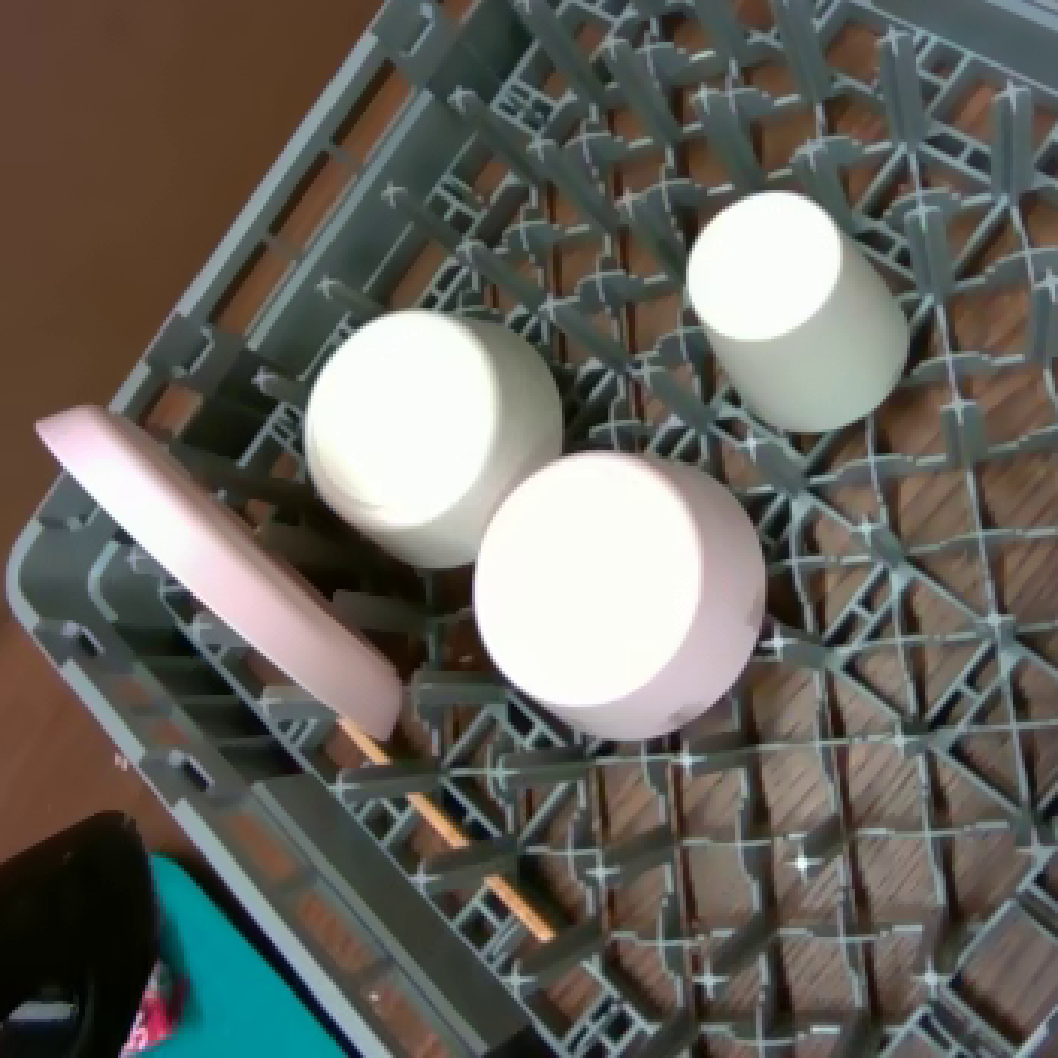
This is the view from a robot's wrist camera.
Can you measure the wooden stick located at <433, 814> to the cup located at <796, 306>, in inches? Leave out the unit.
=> 11
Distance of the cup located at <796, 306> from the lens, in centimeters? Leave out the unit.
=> 34
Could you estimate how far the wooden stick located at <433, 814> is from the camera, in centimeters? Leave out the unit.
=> 46
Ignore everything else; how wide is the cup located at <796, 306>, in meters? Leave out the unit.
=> 0.06
